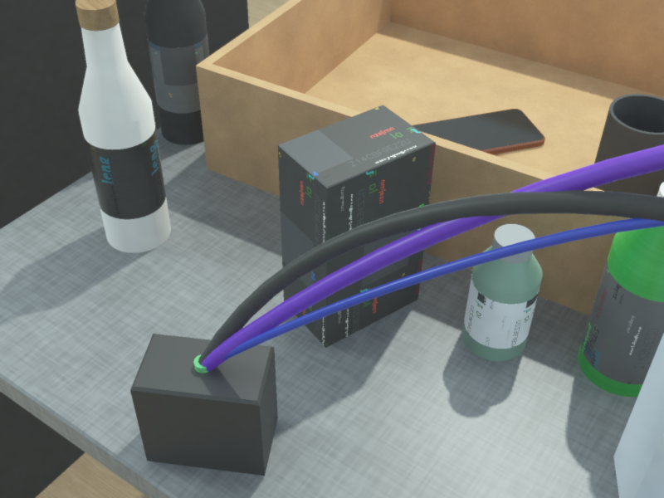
Measured from the camera, the box at (x=348, y=196) is 23.2 inches away.
Measured from the camera, pixel (x=231, y=378) is 21.6 inches away.
Measured from the camera, the bottle at (x=502, y=299) is 24.7 inches away.
Measured from the camera, the phone at (x=488, y=131) is 35.5 inches away.
Measured from the camera, pixel (x=556, y=107) is 37.6 inches away.
